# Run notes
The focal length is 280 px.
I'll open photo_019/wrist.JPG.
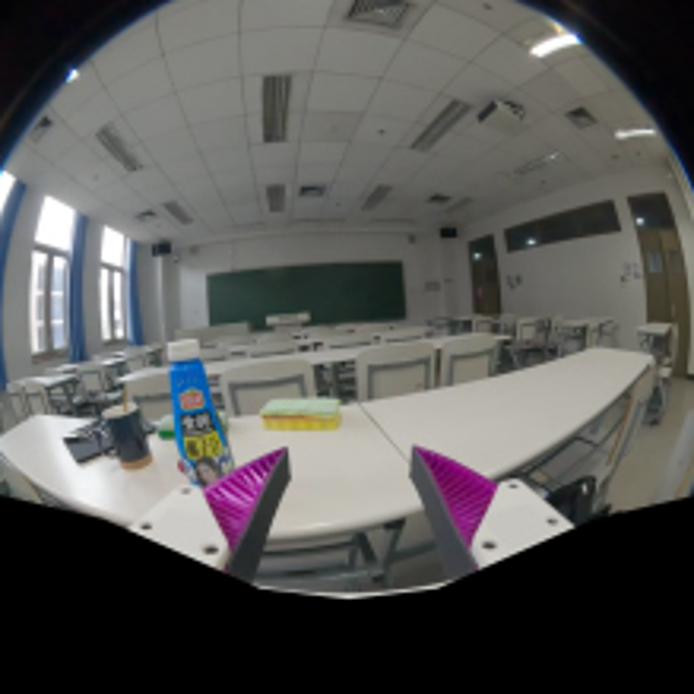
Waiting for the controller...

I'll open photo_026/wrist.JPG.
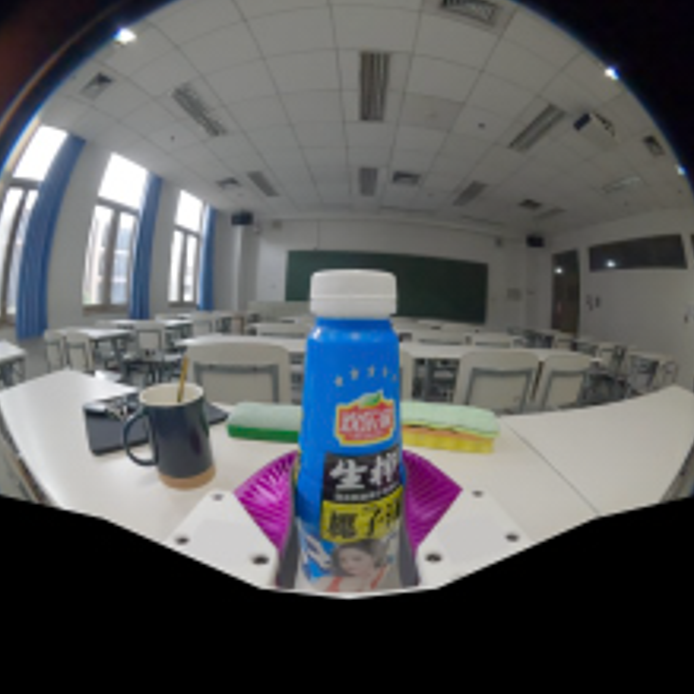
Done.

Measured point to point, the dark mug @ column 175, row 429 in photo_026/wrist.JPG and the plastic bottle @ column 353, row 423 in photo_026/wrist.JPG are 0.22m apart.
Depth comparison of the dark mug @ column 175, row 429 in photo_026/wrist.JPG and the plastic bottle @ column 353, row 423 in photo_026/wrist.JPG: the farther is the dark mug.
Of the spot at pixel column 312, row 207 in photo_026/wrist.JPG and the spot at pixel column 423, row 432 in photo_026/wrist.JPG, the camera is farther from the spot at pixel column 312, row 207 in photo_026/wrist.JPG.
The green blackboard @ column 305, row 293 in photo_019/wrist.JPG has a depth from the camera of 5.64m.
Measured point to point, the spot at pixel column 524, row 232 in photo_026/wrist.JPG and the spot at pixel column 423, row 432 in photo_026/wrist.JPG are 6.73m apart.
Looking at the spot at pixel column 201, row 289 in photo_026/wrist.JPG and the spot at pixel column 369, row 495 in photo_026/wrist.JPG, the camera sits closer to the spot at pixel column 369, row 495 in photo_026/wrist.JPG.
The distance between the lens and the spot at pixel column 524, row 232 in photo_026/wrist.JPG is 5.03m.
